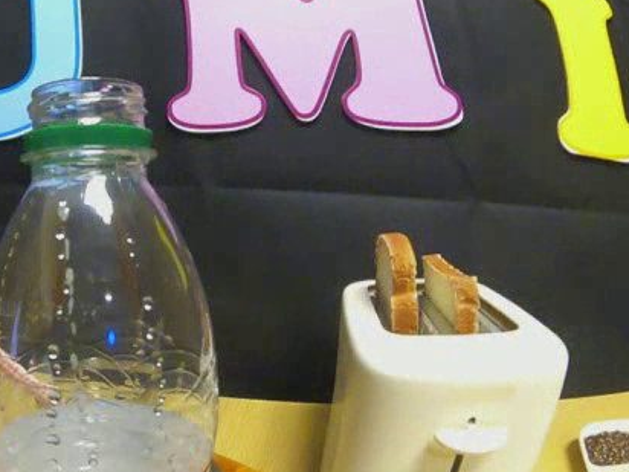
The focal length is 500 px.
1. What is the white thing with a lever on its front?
A toaster.
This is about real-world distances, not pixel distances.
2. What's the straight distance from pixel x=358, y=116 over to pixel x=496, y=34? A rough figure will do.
~9 inches
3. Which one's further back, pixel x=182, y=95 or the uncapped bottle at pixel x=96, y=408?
Pixel x=182, y=95 is more distant.
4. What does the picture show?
A clear plastic bottle and a white toaster holding bread stand on a wooden table, with colourful letters on a black backdrop behind them.
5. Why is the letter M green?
The letter M isn't green; it's pink with a darker purple-pink edge.
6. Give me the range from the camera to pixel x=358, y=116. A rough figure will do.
It's about 21 inches away.
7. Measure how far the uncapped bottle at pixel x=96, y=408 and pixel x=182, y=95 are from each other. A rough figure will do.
roughly 20 inches
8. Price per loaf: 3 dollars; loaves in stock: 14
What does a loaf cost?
A loaf costs 3 dollars.
